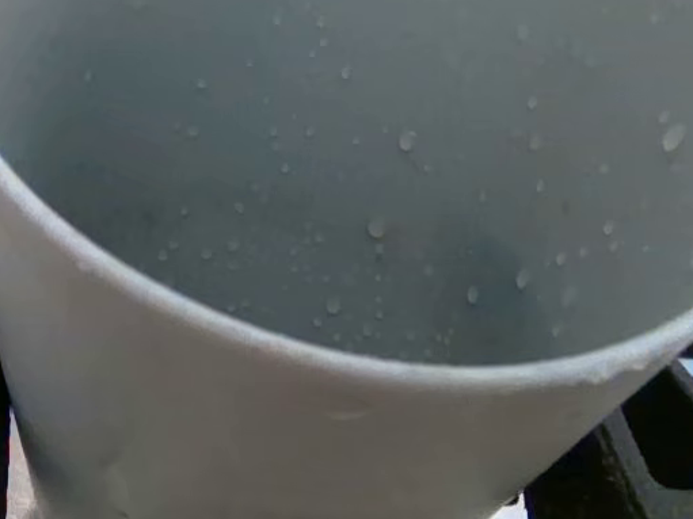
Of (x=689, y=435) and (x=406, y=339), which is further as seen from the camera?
(x=406, y=339)

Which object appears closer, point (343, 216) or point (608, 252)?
point (608, 252)

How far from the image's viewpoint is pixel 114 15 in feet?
0.343

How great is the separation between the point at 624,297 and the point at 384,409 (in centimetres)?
4.5

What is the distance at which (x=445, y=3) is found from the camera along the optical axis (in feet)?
0.365

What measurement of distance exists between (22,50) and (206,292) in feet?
0.193

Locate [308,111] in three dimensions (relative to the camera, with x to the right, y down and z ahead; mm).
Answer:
(-6, -21, 125)

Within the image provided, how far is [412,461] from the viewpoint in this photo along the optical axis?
63 mm

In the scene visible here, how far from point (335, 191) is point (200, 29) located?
0.032 metres

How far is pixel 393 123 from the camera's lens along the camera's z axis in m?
0.123

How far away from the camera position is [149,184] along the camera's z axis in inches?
5.00

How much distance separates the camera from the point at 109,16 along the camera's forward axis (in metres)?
0.104

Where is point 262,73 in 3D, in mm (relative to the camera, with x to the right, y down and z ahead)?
(-12, -25, 121)

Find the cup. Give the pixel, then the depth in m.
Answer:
[357,170], 0.129 m

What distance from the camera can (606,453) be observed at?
0.088 m

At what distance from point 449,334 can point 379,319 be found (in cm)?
1.4

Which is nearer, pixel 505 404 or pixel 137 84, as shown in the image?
pixel 505 404

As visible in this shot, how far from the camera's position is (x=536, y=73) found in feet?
0.351
